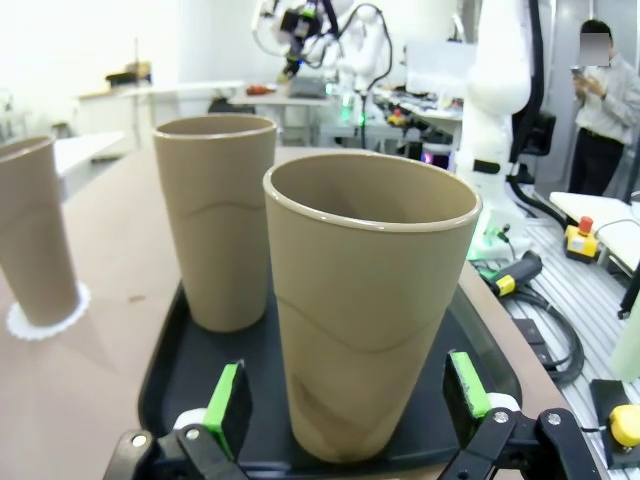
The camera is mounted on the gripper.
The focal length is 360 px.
Operator: Not the pixel distance, the real one: how far is point <168, 45> from point <555, 175> in m?
Robot: 4.03
Operator: the depth at point <168, 45> in m?
Robot: 2.91
Operator: Please tell me whether point <360, 339> or point <555, 175> is farther from the camera.
Robot: point <555, 175>
Operator: Where along the depth axis is point <391, 18>, counting from the camera in m?
Robot: 3.95
Operator: How far back is point <565, 215> relative to point <51, 265>, as seen by the camera in m?
Robot: 0.59
Operator: How far off is point <51, 265> from point <141, 39> in m?
Robot: 4.35
Operator: depth of point <141, 39>
(Unit: m)
Robot: 3.37
